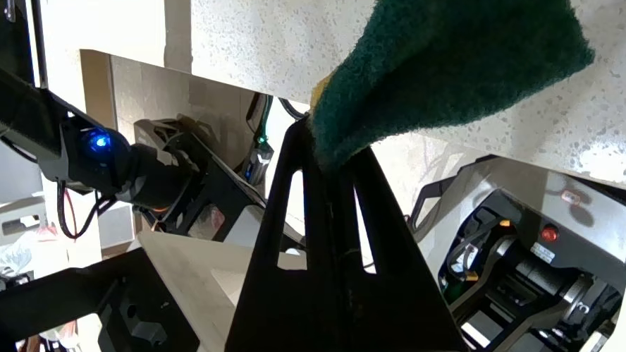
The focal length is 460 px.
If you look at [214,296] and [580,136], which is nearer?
[580,136]

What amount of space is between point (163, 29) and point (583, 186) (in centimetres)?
75.7

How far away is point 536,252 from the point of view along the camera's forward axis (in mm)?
936

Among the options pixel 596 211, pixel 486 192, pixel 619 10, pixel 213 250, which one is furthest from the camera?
pixel 486 192

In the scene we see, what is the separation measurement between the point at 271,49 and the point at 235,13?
0.079 meters

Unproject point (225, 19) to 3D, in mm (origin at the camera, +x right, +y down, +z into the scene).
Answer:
(-102, -182, 509)

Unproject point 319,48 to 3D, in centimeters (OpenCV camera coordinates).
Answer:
(0.5, -11.4, 40.0)

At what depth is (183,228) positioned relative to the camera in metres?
0.649

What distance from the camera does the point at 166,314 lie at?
275 mm

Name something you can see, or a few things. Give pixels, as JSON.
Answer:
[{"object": "sponge", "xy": [456, 17]}]

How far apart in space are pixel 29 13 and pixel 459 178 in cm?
119.3

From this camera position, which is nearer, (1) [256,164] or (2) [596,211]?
(2) [596,211]

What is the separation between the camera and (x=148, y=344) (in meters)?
0.268

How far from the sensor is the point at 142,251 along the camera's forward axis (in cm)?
31.5

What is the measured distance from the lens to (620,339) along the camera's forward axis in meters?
0.843

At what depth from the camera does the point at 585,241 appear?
85.1cm

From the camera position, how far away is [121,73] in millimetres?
3131

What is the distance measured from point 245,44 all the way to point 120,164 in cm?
22.8
